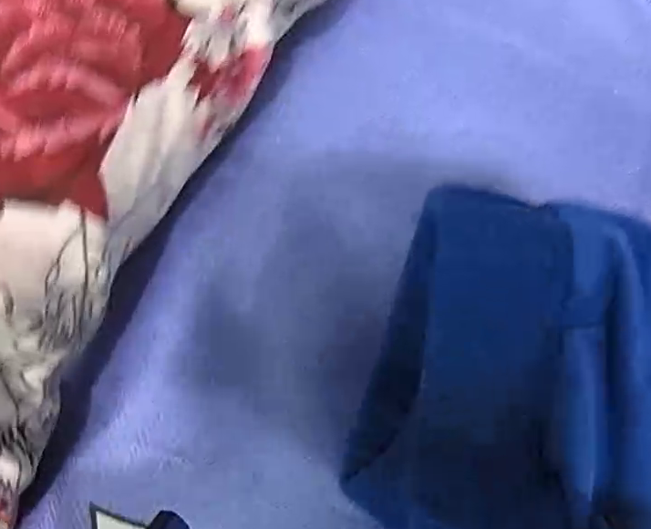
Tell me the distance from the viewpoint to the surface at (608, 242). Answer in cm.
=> 13.3
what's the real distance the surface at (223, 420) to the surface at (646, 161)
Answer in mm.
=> 165
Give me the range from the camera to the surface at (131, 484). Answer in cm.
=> 14.4
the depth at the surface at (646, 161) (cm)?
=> 17.4
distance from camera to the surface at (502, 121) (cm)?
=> 18.0
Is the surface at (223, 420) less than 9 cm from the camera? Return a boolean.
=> False
